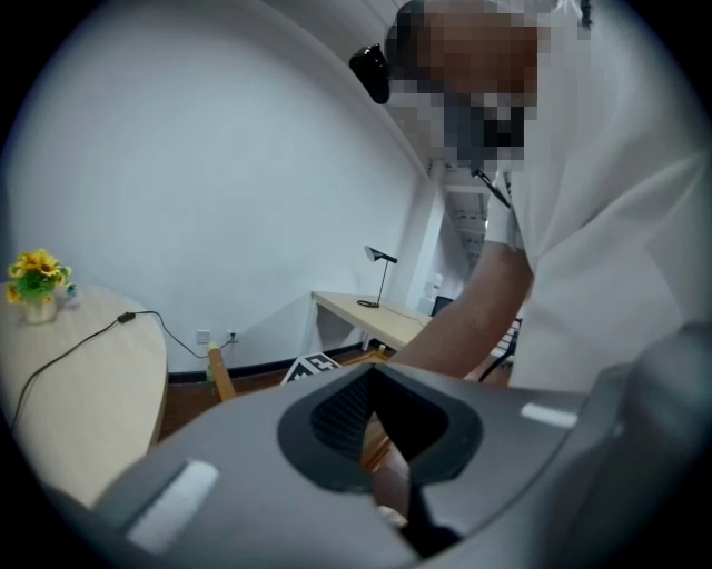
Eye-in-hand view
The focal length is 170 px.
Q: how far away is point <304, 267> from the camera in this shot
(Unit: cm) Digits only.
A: 123.3
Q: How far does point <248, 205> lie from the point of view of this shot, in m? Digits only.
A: 0.843
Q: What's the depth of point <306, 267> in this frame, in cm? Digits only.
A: 124.5
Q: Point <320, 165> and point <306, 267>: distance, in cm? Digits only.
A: 78.3
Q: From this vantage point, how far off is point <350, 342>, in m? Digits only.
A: 1.882
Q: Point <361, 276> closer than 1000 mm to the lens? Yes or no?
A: No
